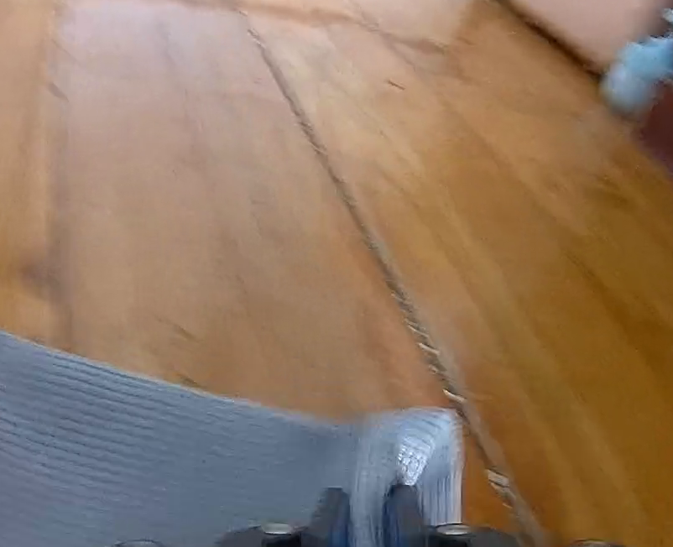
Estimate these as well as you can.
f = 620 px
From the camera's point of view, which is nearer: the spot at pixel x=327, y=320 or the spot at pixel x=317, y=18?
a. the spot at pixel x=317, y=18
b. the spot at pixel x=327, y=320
b

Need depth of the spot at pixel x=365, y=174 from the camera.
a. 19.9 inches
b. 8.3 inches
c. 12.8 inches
c

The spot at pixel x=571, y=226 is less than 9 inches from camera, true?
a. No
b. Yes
a

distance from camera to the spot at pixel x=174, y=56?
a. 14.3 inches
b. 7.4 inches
a

